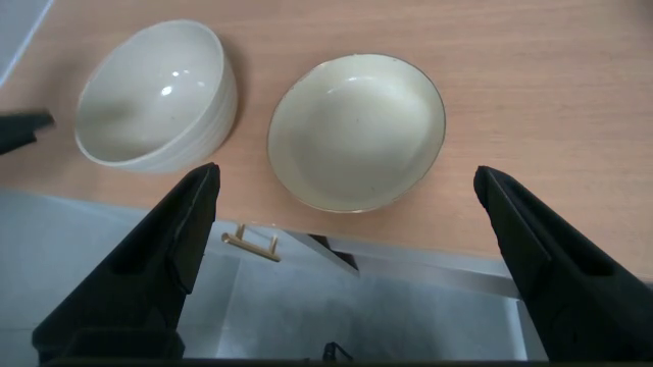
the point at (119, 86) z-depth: 35.1 cm
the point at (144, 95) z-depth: 36.3 cm
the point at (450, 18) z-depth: 32.8 cm
